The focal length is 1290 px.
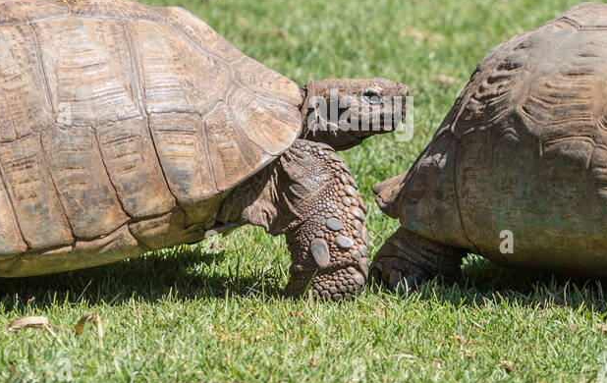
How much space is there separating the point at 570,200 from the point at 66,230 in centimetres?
204

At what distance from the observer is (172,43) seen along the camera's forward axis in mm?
5497

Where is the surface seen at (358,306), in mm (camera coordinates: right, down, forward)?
(234, 493, 5516)

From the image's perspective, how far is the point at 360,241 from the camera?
18.2 ft

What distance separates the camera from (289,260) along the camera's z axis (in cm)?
617

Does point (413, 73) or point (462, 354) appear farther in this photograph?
point (413, 73)

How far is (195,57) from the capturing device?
5522 mm

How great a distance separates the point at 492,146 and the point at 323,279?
3.01 feet

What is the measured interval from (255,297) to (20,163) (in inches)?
46.6

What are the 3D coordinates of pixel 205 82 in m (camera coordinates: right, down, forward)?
(-0.41, -0.46, 5.46)

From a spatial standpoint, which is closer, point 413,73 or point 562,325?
point 562,325

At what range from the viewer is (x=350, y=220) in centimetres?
554

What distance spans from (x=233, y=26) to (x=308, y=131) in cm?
319

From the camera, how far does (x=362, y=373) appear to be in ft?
15.6

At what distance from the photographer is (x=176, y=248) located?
6355 millimetres

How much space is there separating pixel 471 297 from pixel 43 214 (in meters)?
1.85

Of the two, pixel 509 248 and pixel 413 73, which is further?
pixel 413 73

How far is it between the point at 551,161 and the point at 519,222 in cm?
30

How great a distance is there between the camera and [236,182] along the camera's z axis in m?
5.34

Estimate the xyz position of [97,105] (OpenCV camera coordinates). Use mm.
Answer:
(-831, -348, 5246)

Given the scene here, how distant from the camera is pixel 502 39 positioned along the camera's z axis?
8.52 meters
